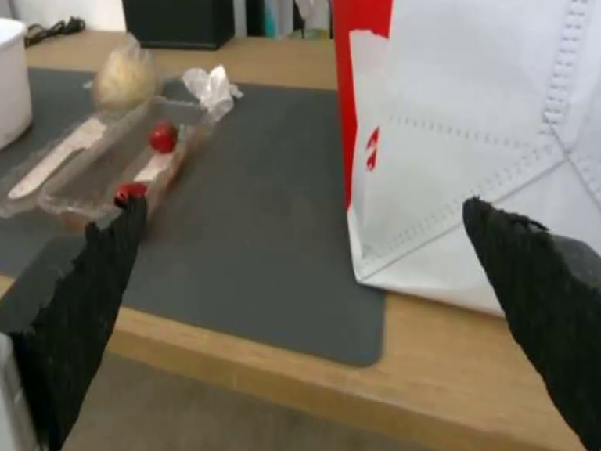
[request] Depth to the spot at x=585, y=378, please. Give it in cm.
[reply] Approx. 8 cm.
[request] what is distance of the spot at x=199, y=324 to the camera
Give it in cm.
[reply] Approx. 27 cm.
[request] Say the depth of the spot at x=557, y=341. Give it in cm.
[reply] Approx. 9 cm.
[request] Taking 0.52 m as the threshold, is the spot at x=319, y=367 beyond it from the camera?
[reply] No.
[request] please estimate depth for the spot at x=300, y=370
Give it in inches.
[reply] Approx. 10 in.
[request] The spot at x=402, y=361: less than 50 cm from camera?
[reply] Yes.
